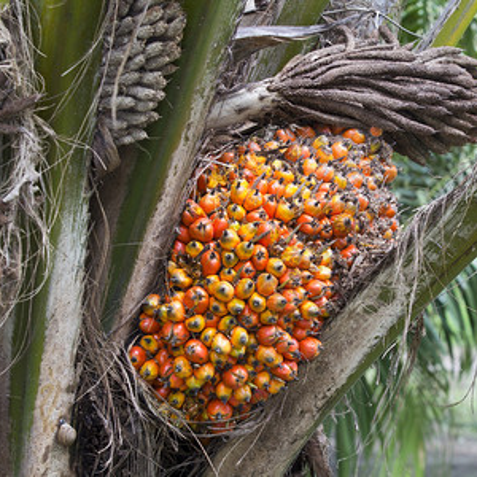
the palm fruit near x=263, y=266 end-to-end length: 1.3 ft
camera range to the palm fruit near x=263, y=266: 4.6 ft
